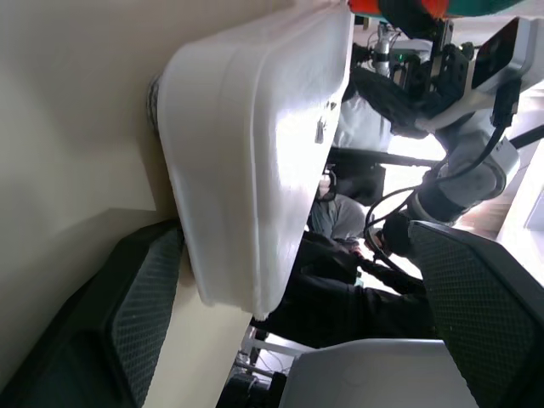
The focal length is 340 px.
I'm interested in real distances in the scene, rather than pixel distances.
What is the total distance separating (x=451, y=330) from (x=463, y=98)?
0.742 feet

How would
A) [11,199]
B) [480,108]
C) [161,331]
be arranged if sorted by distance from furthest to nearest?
[480,108]
[161,331]
[11,199]

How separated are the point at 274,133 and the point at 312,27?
54 millimetres

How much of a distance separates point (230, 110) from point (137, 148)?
0.028 m

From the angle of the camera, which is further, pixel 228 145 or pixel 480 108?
pixel 480 108

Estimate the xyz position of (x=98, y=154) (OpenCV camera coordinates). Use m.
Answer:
(-0.036, -0.011, 0.069)

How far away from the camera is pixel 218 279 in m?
0.096

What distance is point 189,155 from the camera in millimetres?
71

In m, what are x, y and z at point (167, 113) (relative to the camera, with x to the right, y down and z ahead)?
(-0.021, -0.019, 0.068)

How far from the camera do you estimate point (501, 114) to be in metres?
0.225

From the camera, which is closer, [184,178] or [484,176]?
[184,178]

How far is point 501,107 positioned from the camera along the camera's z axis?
0.225 meters

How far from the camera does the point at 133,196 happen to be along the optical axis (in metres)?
0.082

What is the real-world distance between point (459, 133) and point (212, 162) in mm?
297

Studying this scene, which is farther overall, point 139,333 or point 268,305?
point 268,305

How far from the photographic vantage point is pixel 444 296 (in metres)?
0.080

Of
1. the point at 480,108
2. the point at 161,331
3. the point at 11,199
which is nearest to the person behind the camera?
the point at 11,199

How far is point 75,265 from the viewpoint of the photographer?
0.231 ft

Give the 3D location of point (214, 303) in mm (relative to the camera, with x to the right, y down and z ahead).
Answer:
(-18, 31, 105)

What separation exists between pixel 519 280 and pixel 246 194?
57 mm

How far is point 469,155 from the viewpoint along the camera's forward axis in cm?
30.1

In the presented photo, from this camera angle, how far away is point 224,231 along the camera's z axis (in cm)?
8.2

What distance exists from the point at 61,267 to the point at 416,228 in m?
0.094
